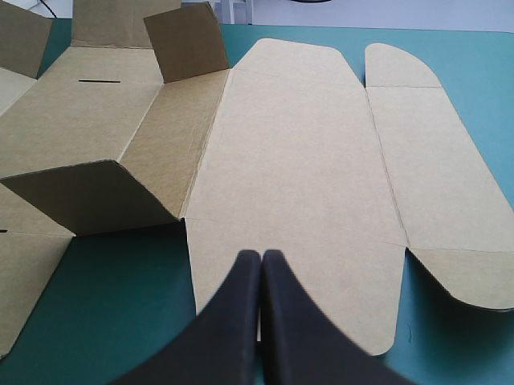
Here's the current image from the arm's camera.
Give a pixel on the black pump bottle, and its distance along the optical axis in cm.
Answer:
I can't find the black pump bottle in this picture.
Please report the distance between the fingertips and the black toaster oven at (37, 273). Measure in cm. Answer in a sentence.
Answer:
This image doesn't seem to have a black toaster oven in it.
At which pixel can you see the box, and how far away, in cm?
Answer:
(297, 143), 40.5 cm
